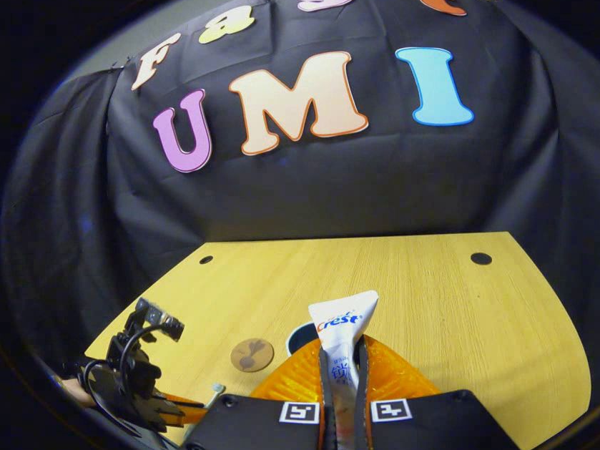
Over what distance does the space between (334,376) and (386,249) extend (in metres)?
0.502

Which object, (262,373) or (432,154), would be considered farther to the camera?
(432,154)

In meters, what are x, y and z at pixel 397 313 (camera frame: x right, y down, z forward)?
(0.165, 0.174, 0.342)

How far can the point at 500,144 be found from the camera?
0.415 meters

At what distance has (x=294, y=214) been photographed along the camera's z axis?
72.2 centimetres

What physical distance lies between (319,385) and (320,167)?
616mm

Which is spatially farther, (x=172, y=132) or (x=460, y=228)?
(x=172, y=132)

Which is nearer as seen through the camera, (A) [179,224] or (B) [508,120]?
(B) [508,120]

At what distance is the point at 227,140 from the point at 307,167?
0.921 feet

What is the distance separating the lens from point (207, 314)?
1.521 ft

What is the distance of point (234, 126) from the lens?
24.97 inches

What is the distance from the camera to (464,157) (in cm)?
48.2

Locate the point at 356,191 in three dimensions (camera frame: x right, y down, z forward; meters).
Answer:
(0.158, -0.110, 0.632)

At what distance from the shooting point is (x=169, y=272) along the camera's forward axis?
0.710 metres

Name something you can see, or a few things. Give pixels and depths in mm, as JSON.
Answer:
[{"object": "toothpaste", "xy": [342, 328], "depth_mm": 120}]

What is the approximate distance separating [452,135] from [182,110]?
2.814 ft

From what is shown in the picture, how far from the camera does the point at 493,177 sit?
18.56 inches

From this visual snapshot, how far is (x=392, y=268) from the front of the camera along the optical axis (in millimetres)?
469
